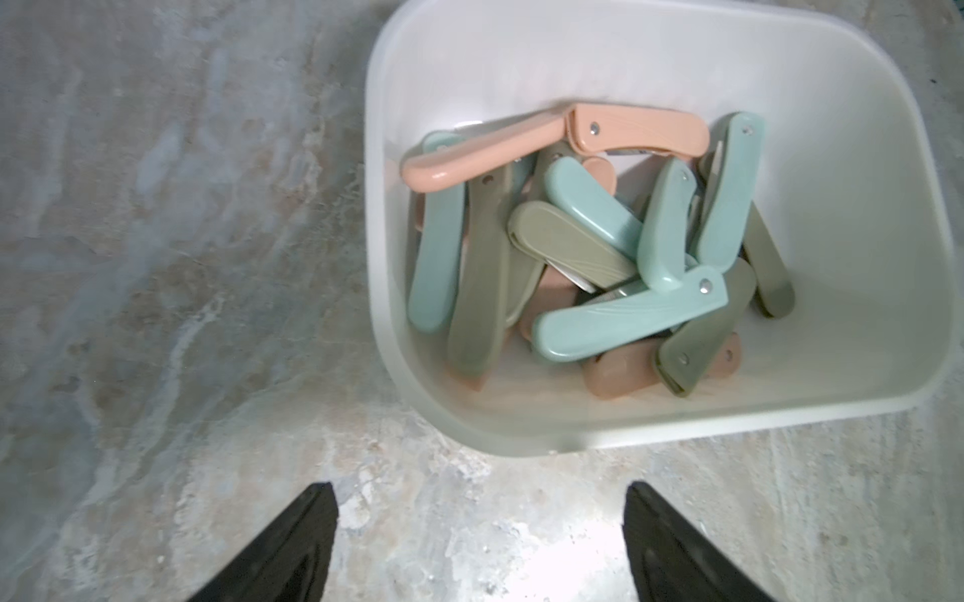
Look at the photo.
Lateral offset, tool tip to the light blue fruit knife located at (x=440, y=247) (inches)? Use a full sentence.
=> Measured left/right from the fingertips, the light blue fruit knife located at (x=440, y=247) sits 0.7 inches to the left.
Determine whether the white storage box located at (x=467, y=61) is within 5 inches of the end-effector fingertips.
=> nope
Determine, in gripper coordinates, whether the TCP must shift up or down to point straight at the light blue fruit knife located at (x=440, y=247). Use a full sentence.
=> In the end effector's frame, pointing straight at the light blue fruit knife located at (x=440, y=247) requires the gripper to move up.
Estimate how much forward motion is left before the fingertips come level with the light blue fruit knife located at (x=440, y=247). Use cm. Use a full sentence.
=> In the pointing direction, the distance still to close between the jaws and the light blue fruit knife located at (x=440, y=247) is 9.3 centimetres.
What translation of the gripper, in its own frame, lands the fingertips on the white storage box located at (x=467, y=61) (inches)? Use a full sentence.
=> In the gripper's frame, the offset from the fingertips to the white storage box located at (x=467, y=61) is 0.2 inches to the left, 4.4 inches up and 4.9 inches forward.
